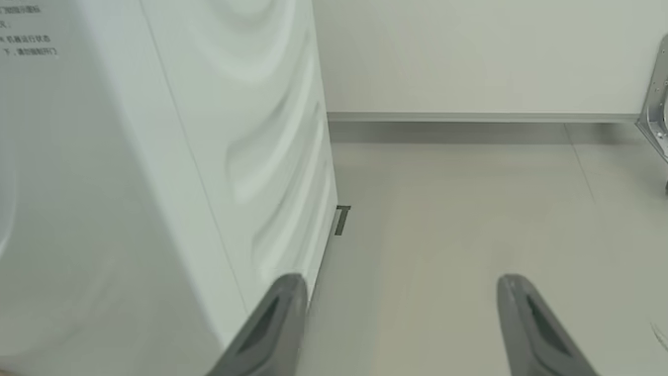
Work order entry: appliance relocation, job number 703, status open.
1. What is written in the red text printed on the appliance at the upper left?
The text printed there is dark rather than red, and it is in Chinese characters.
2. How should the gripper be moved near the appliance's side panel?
The gripper should be moved slowly and kept clear of the panel so that its surface is not scratched or dented.
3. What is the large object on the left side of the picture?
It is a white household appliance that appears to be a washing machine.
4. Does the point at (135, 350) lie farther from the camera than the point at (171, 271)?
yes
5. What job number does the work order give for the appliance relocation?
The work order gives the job number as 703.
